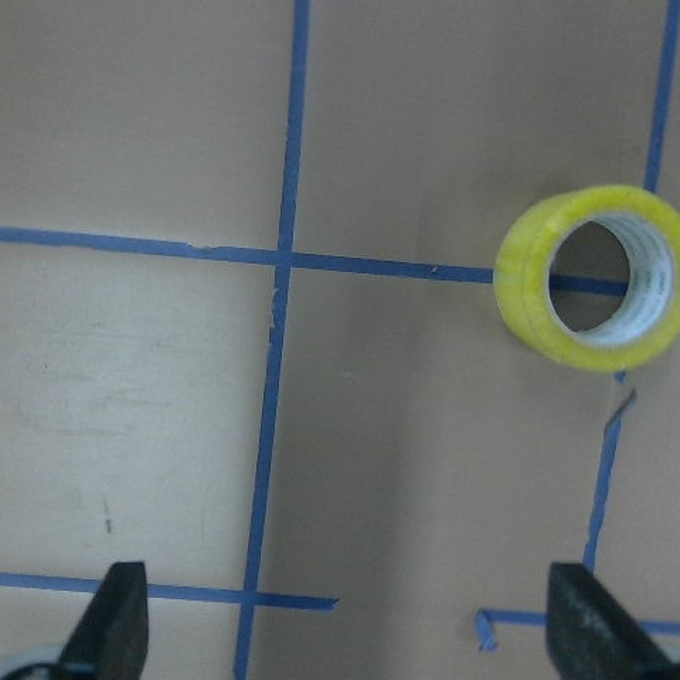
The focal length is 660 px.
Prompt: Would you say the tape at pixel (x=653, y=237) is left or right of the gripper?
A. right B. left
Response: A.

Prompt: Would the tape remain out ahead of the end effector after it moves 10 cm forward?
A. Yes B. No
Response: A.

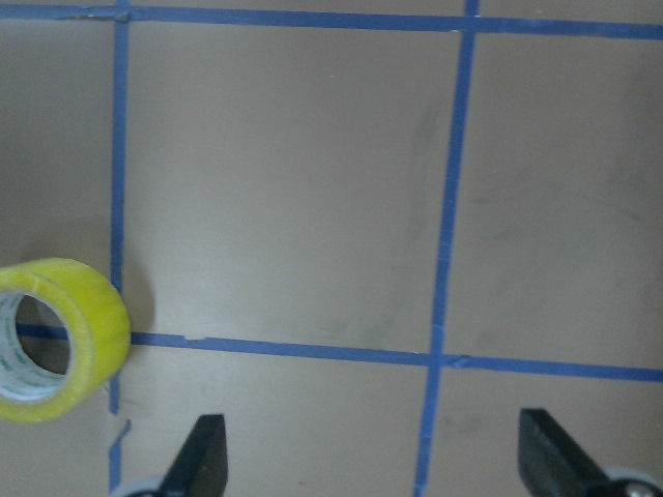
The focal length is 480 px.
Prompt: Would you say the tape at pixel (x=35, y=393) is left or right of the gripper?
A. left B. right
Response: A.

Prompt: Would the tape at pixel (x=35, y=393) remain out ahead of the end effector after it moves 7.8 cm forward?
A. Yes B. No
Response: A.

